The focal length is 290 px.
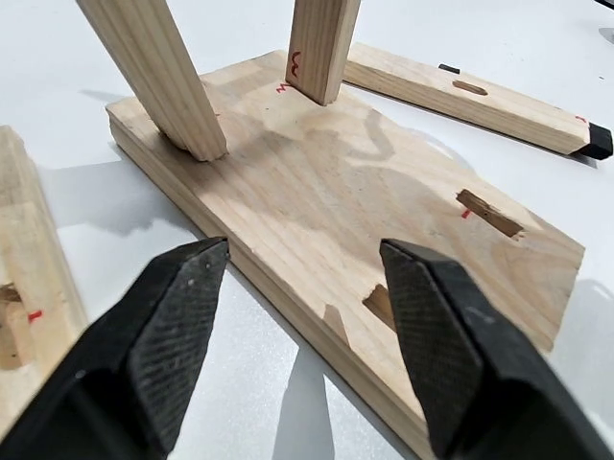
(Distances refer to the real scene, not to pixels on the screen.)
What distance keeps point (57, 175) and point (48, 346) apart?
104 millimetres

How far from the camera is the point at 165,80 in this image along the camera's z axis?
0.119m

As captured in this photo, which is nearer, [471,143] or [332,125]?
[332,125]

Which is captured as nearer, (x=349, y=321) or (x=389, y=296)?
(x=389, y=296)

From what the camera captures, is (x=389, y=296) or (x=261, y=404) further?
(x=261, y=404)

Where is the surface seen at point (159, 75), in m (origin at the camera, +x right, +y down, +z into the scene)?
(-0.059, -0.066, 0.117)

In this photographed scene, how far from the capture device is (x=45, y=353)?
0.098 metres

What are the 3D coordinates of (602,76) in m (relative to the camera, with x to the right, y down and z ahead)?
(0.380, -0.207, 0.362)

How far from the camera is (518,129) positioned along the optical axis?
24.4cm

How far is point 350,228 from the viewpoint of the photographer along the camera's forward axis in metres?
0.142

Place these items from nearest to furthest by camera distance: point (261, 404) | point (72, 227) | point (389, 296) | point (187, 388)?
point (187, 388), point (389, 296), point (261, 404), point (72, 227)

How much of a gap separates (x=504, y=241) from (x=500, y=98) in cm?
15.8

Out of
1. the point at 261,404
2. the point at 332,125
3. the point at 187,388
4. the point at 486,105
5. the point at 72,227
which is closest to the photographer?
the point at 187,388

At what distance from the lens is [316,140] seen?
175 millimetres

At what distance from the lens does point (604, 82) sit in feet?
1.152

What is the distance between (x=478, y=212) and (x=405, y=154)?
5.5 centimetres

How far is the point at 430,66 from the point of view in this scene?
0.254 metres

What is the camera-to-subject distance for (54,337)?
10.2 centimetres

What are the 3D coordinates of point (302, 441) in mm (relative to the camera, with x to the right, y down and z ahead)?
(-1, 77, 111)

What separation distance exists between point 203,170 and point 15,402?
11.2 cm

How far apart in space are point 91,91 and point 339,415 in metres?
0.249

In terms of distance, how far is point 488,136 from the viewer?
0.247 meters

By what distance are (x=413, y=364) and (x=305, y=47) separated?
19.0 centimetres
